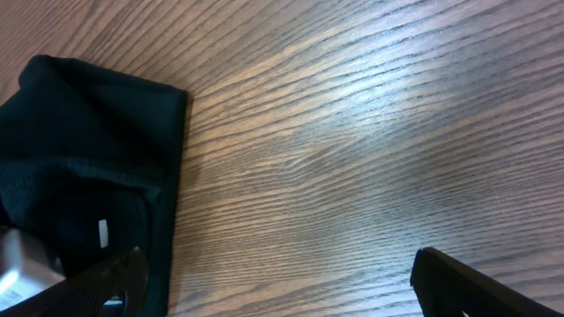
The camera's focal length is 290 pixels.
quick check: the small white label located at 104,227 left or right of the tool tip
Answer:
Left
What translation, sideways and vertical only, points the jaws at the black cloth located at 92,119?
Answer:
Left 14.0 cm / up 0.9 cm
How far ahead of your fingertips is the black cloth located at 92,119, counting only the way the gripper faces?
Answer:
Approximately 13.1 cm
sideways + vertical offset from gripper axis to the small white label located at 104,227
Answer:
Left 14.9 cm / down 8.3 cm
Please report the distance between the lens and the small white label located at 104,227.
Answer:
Approximately 24.0 cm
